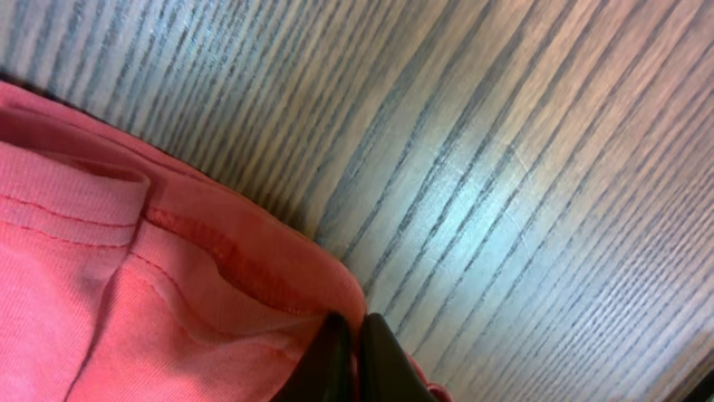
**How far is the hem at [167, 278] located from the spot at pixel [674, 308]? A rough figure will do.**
20 centimeters

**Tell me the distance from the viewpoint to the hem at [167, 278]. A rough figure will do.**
11 centimeters

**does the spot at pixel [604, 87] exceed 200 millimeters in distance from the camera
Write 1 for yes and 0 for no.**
0

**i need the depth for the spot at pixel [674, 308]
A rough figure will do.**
15 centimeters

